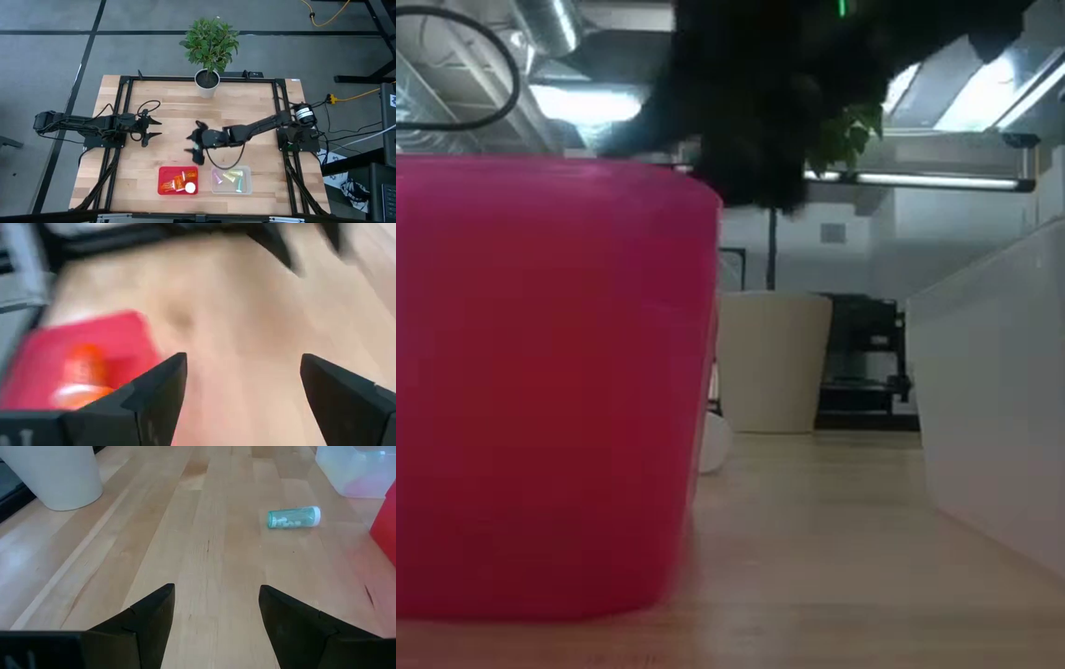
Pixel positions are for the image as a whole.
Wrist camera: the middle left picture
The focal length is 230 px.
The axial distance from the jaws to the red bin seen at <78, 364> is thirteen centimetres.
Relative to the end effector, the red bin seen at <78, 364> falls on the left.
